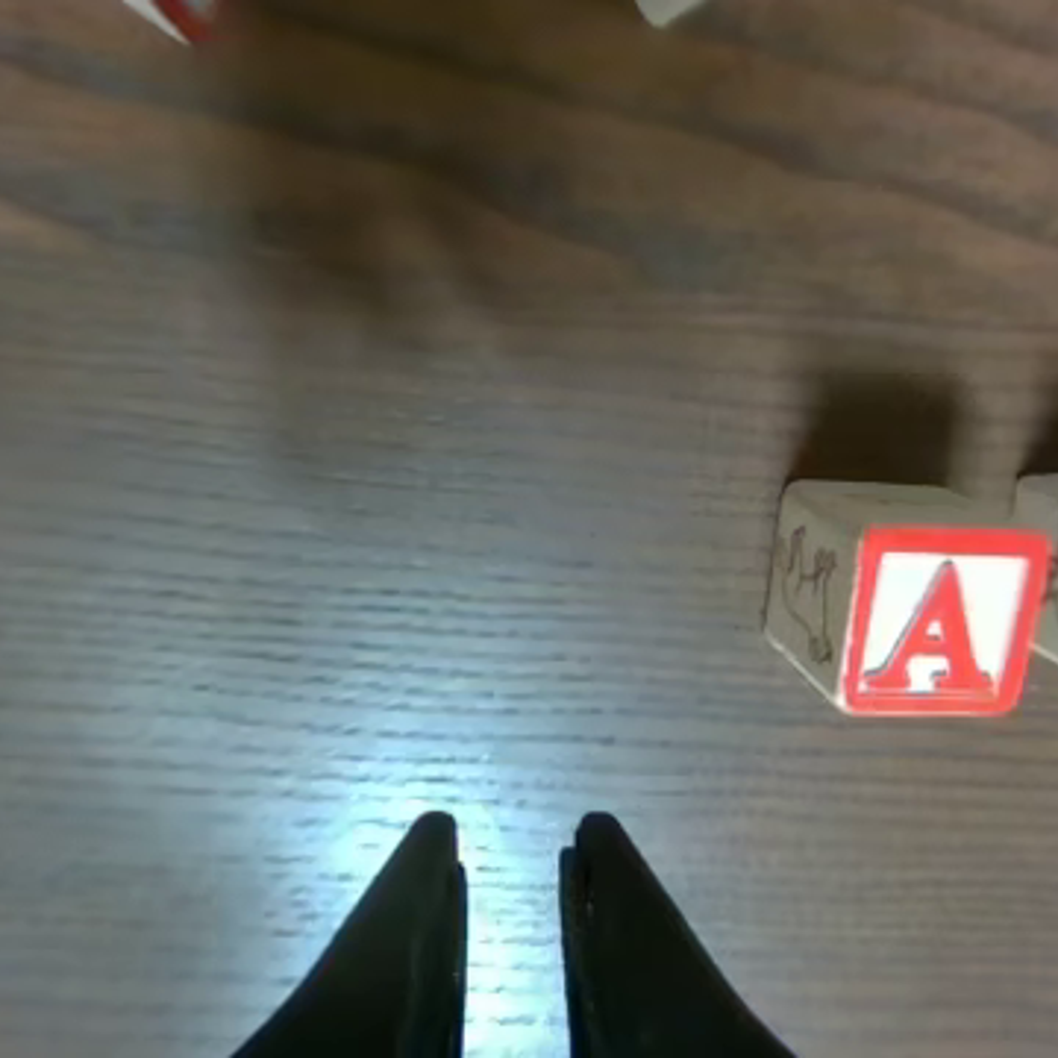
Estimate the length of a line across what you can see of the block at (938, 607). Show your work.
Actual span ≈ 3.9 cm
Endpoints: (772, 583), (1031, 621)
Apparent span = sqrt((1031 - 772)^2 + (621 - 583)^2) = 262 px
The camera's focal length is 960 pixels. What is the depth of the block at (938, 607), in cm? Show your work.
Distance = focal length * actual span / apparent span = 960 * 3.9 / 262 = 14.3 cm
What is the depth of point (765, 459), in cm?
16.1
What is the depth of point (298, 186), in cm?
14.1
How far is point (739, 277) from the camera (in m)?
0.15
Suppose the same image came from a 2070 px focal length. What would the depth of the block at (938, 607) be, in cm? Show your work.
Distance = focal length * actual span / apparent span = 2070 * 3.9 / 262 = 30.8 cm
